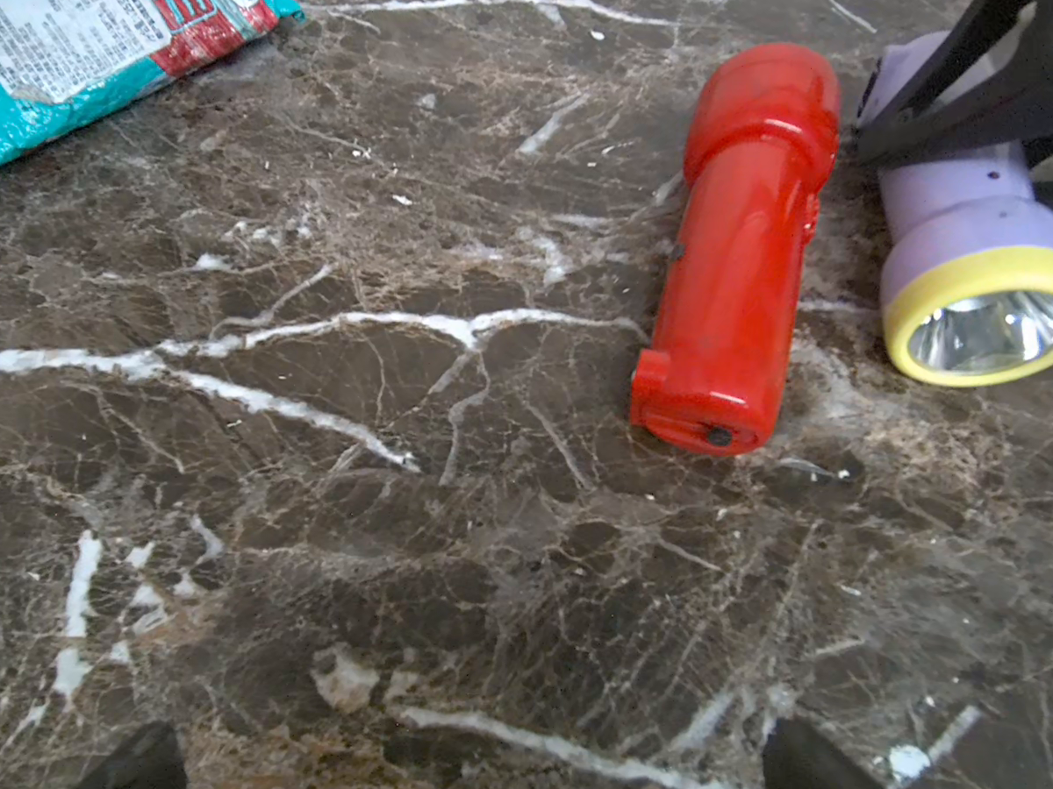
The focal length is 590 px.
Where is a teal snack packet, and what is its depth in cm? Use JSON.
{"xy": [2, 21], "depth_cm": 21.2}
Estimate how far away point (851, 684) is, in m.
0.150
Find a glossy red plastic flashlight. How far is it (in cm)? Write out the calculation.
Location: (769, 112)
Opposite edges: (692, 451), (786, 45)
Size in the image = √((786 − 692)² + (451 − 45)²) = 417 px
Physical size ≈ 12.4 cm
Depth = focal length × physical size ÷ size in the image = 590 × 12.4 ÷ 417 = 17.5 cm
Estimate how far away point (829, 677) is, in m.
0.151
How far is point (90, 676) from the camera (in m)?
0.146
